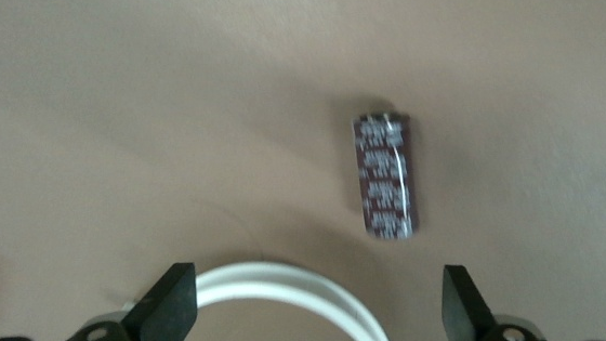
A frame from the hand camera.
Estimate the dark brown electrolytic capacitor's real width, not how big it looks in the image. [cm]

2.6

how long is the thing, the dark brown electrolytic capacitor
[cm]

6.3

